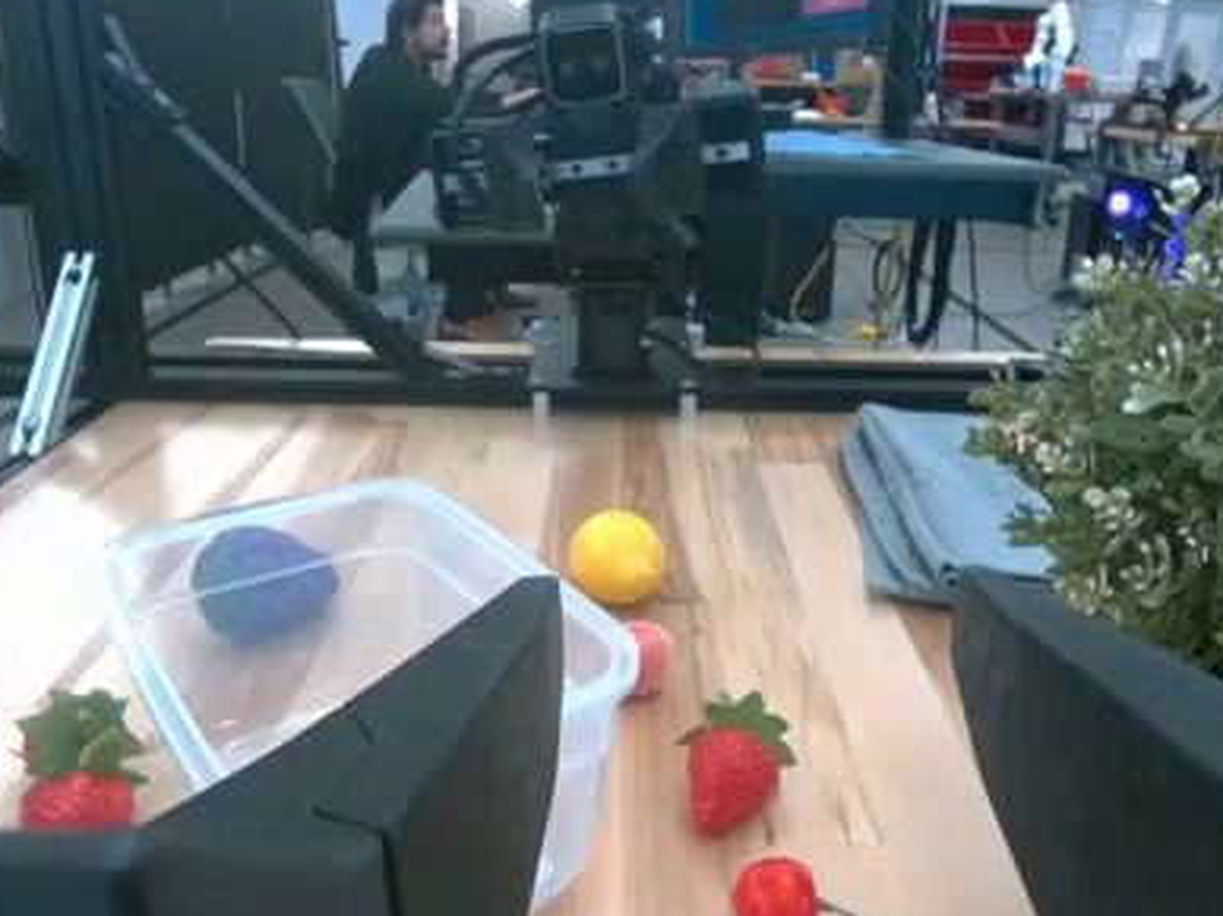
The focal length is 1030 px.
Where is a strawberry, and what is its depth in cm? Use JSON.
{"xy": [741, 750], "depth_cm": 34.3}
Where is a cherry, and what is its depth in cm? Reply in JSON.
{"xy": [775, 901], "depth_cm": 29.3}
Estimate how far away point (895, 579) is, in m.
0.506
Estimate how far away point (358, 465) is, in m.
0.636
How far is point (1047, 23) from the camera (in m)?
4.040
